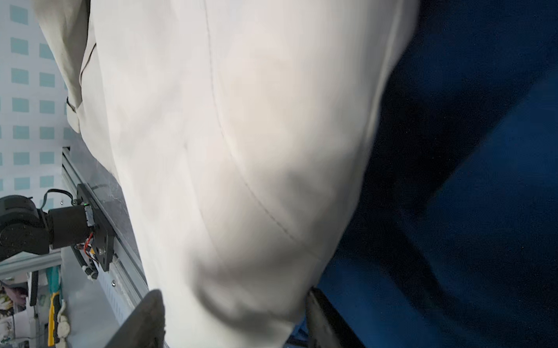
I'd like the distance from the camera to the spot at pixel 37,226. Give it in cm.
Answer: around 33.1 cm
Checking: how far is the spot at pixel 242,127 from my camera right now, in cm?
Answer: around 7.4 cm
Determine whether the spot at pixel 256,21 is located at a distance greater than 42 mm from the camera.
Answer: yes
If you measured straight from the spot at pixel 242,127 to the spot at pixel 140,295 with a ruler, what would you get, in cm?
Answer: around 33.5 cm
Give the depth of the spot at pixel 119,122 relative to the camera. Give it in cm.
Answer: around 14.9 cm
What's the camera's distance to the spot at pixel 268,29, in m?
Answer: around 0.059 m
